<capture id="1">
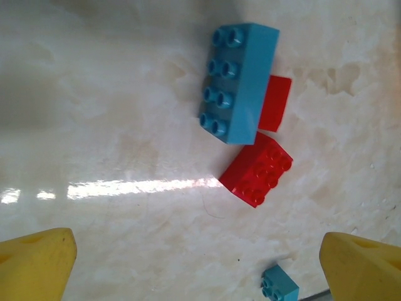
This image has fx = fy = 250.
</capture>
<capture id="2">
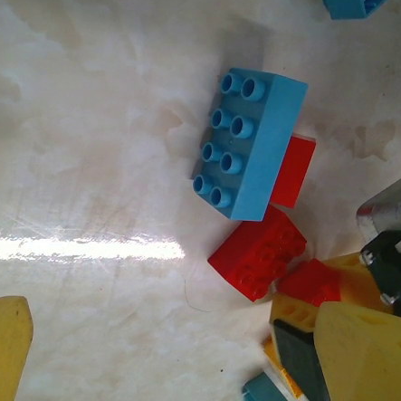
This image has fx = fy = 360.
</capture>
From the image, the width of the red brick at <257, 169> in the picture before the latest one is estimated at 4.7 cm.
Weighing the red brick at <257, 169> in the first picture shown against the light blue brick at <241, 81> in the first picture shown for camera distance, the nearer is the light blue brick.
